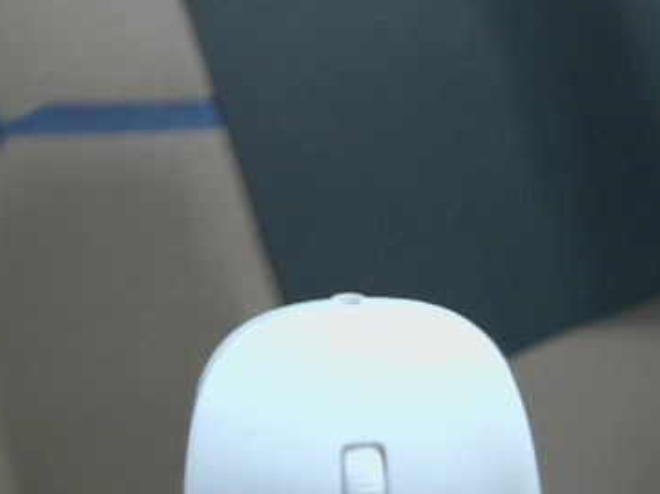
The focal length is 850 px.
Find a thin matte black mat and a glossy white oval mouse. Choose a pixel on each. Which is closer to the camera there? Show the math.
Thin matte black mat: pixel (482, 112), depth ≈ 27.7 cm
Glossy white oval mouse: pixel (352, 420), depth ≈ 13.6 cm
Depths: 13.6 < 27.7
Closer: glossy white oval mouse
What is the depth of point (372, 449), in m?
0.135
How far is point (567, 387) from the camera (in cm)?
26.6
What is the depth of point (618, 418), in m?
0.268
